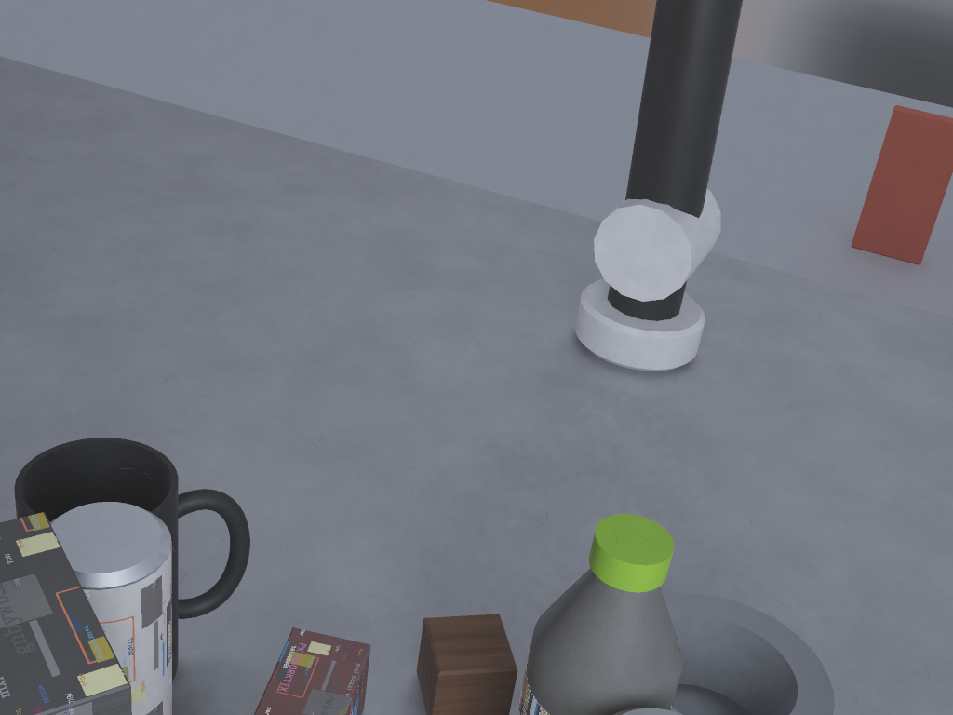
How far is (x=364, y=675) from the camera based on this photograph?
0.577 metres

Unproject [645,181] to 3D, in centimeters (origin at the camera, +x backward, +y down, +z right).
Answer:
(-87.7, -12.8, 12.3)

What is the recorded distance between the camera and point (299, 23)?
4339 mm

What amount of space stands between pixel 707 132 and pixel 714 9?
0.288 feet

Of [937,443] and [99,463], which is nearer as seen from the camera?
[99,463]

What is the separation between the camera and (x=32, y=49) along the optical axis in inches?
147.07

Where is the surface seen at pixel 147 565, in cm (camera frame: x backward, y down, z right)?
(-47.9, 8.2, -13.0)

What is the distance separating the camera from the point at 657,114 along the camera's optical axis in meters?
0.852

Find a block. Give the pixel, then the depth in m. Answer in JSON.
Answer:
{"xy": [466, 666], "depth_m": 0.582}

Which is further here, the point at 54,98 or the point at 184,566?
the point at 54,98

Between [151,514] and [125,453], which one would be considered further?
[125,453]

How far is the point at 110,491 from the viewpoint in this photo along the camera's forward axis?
59.0 cm

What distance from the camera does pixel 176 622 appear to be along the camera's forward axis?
23.24 inches

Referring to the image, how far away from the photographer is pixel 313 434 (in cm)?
80.0

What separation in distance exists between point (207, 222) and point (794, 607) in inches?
23.82

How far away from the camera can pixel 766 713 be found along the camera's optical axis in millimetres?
621

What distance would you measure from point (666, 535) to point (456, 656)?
17.2 cm

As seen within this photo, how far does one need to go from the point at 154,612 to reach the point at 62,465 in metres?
0.116
